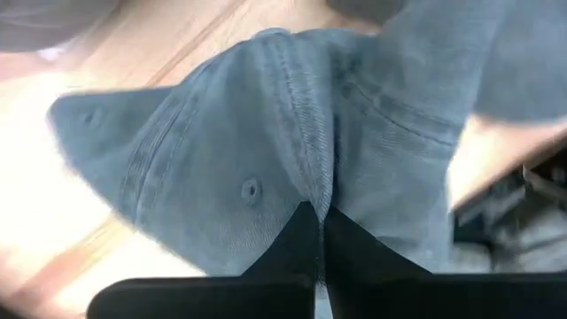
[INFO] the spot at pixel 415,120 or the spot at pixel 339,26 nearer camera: The spot at pixel 415,120.
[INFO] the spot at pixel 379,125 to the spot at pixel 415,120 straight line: 0.012 m.
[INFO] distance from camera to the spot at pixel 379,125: 0.102 m.
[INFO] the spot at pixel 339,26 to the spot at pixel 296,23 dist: 0.029 m.
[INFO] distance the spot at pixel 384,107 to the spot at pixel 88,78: 0.188 m.
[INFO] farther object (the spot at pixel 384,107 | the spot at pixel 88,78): The spot at pixel 88,78.
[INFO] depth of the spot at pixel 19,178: 0.205 m.
